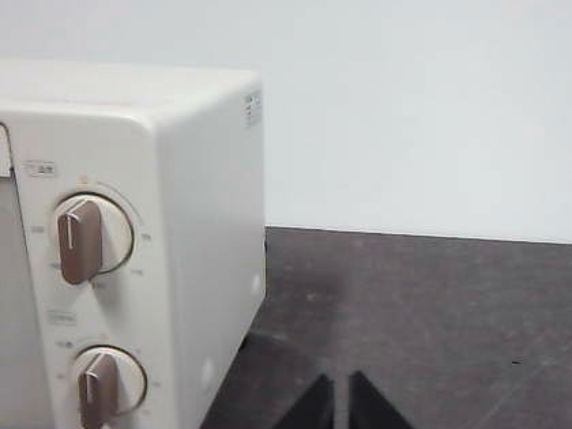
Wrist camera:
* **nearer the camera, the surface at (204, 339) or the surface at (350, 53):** surface at (204, 339)
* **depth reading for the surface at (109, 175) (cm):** 26.7
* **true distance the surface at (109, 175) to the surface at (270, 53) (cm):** 46.1
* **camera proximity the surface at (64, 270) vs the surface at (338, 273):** surface at (64, 270)
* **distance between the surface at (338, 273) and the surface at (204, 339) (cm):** 30.3
